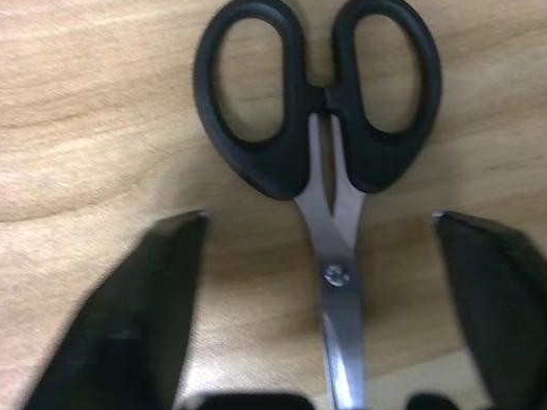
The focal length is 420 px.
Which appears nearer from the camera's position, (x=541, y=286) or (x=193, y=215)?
(x=541, y=286)

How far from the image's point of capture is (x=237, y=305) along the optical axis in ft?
0.378

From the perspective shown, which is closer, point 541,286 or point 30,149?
point 541,286

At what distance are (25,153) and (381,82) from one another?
0.102 m

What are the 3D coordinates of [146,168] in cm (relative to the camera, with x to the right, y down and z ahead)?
(-3.5, -1.0, 11.5)

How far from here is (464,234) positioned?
9.3 cm

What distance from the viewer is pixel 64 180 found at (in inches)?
4.51

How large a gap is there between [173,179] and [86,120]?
2.9cm

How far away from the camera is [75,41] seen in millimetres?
115

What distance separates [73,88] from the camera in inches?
4.51

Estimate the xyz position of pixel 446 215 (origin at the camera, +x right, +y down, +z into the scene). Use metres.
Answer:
(0.044, 0.003, 0.104)

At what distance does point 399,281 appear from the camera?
0.117 metres

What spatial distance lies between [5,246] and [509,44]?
0.520 ft

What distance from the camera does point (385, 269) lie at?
117mm

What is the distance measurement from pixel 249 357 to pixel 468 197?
7.8 cm

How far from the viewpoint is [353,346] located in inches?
4.28

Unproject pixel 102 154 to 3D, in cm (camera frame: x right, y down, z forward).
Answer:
(-4.7, -1.4, 11.5)

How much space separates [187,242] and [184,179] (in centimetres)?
2.6

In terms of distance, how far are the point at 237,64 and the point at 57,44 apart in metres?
0.050

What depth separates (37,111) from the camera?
11.4 cm
